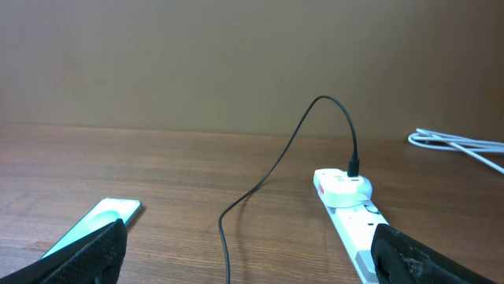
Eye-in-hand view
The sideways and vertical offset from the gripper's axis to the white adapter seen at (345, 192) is 12.9 centimetres right and 13.6 centimetres down.
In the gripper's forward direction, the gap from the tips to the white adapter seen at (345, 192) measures 21.6 centimetres.
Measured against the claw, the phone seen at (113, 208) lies left.
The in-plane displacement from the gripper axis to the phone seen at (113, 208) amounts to 20.3 centimetres left and 17.5 centimetres down.
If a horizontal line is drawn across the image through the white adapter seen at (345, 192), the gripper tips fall below it.
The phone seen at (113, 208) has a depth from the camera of 37.4 centimetres.
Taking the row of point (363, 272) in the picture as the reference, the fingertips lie above it.
